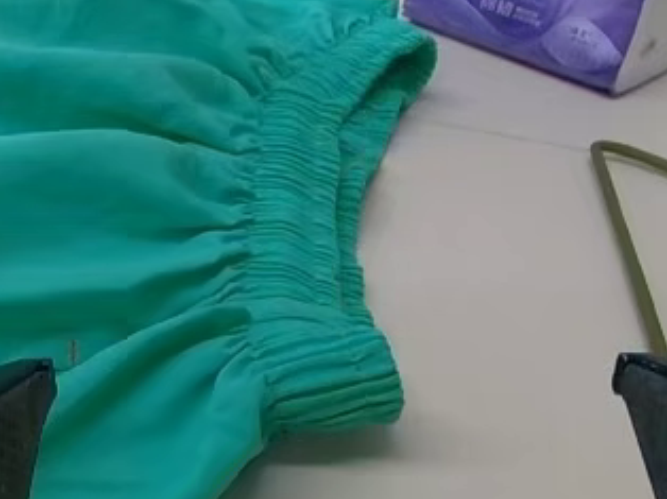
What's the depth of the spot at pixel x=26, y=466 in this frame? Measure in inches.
3.5 inches
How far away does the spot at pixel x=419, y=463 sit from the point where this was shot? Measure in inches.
6.7 inches
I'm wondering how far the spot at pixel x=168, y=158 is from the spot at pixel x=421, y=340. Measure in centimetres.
8.0 centimetres
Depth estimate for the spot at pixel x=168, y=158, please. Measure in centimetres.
21.9 centimetres
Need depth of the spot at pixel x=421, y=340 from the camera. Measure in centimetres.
20.9 centimetres
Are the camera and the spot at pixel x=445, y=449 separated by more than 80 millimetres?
yes
